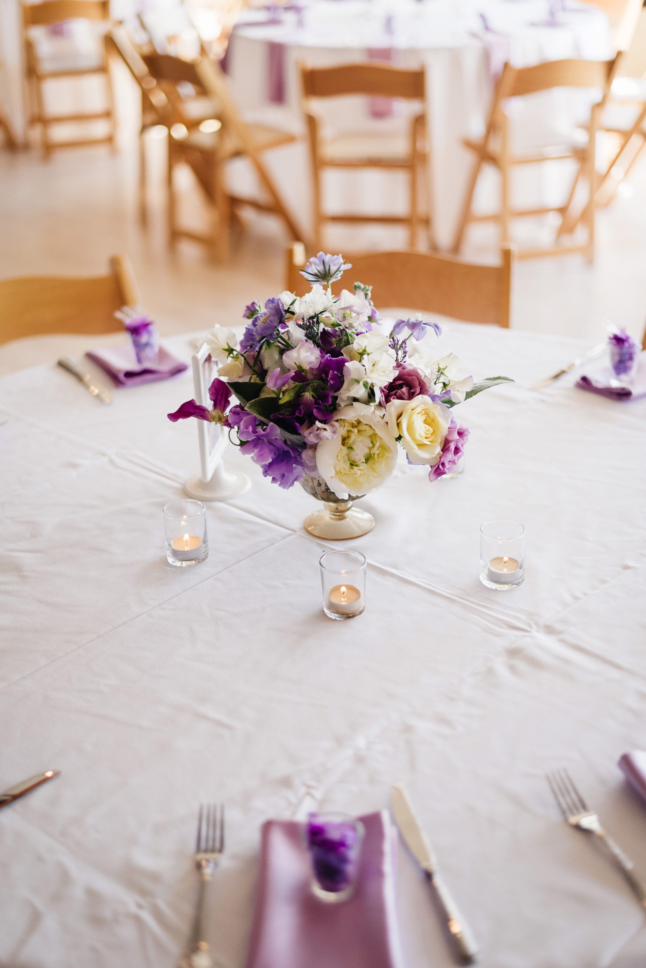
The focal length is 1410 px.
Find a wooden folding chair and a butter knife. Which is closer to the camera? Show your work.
Wooden folding chair: pixel (423, 283), depth ≈ 247.2 cm
Butter knife: pixel (573, 365), depth ≈ 216.7 cm
Compare the depths: 216.7 < 247.2
Closer: butter knife
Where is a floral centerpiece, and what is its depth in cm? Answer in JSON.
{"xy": [337, 389], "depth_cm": 162.7}
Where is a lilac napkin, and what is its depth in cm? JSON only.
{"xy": [132, 369], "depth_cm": 217.3}
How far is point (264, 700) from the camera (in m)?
1.560
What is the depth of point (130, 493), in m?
1.908
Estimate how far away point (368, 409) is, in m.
1.615
